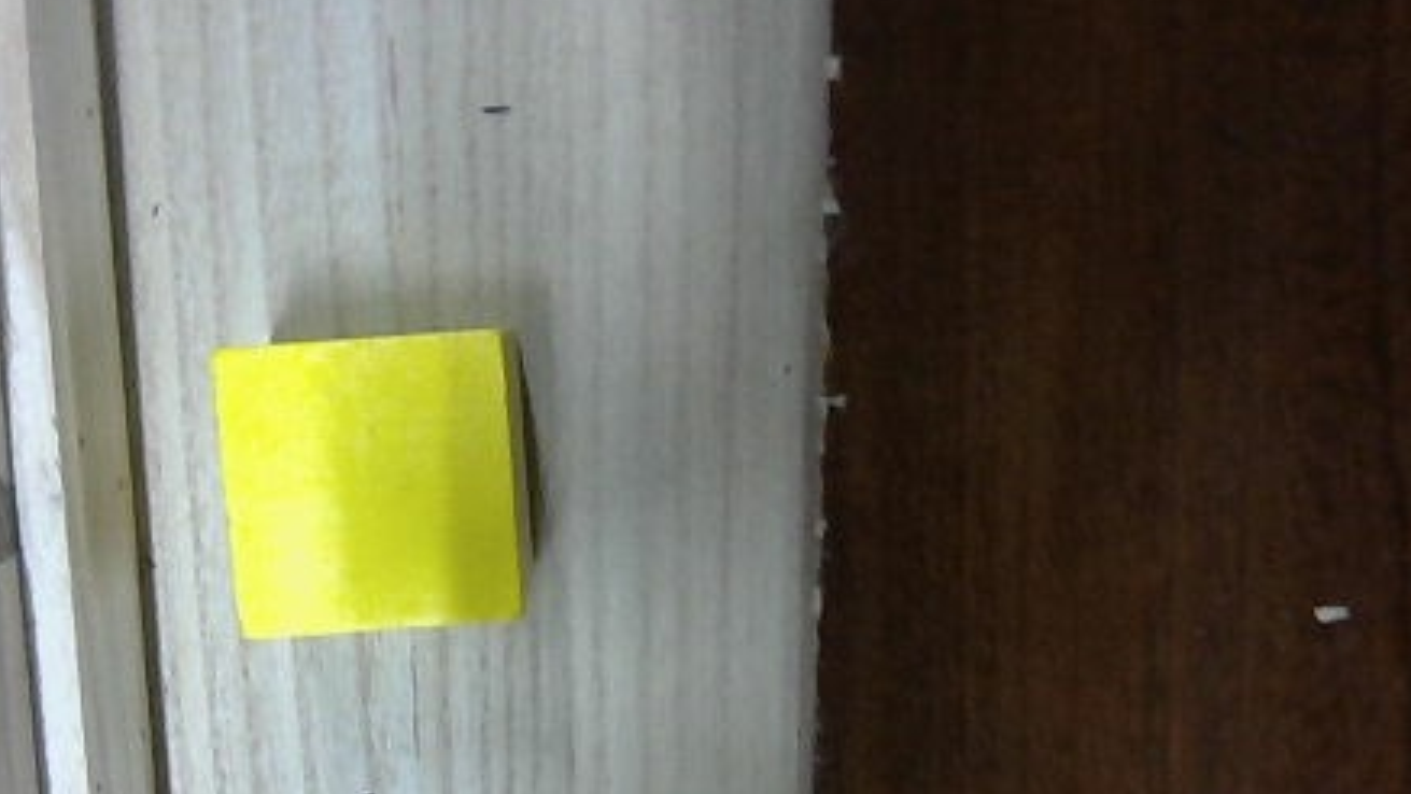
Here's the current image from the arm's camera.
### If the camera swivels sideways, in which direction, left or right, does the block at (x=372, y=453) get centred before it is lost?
Left.

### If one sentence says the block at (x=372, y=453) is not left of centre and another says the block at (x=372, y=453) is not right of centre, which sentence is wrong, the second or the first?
The first.

